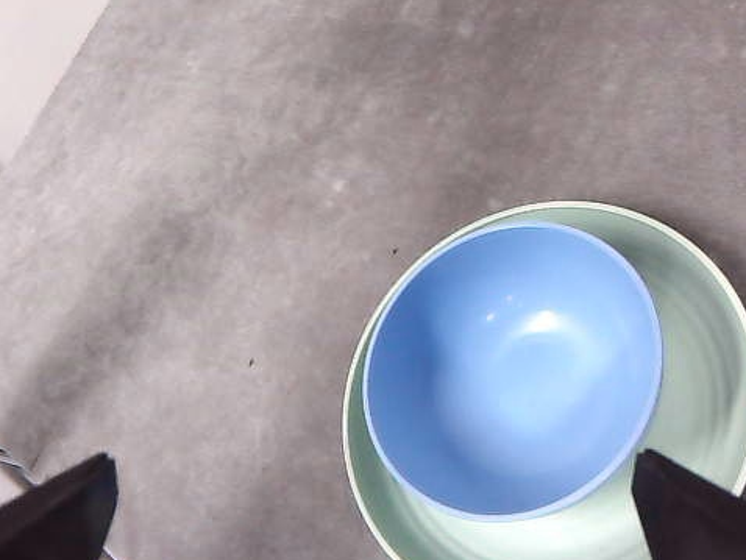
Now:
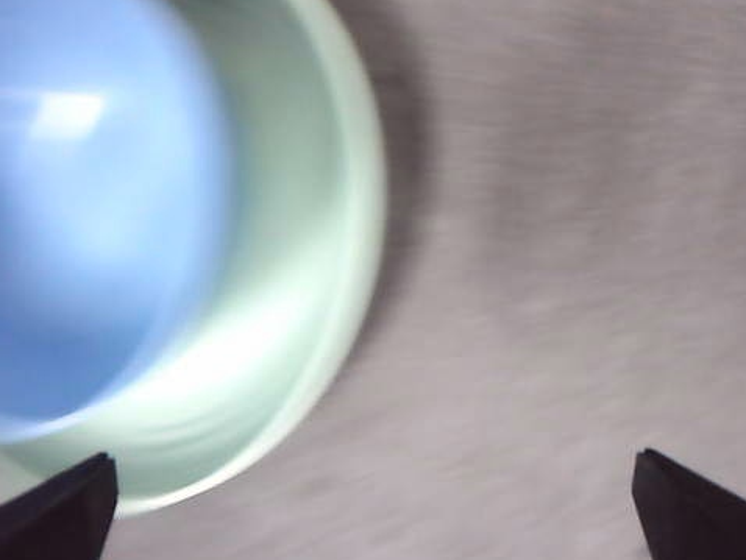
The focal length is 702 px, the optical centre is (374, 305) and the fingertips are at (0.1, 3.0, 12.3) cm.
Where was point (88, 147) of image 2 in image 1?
[539, 350]
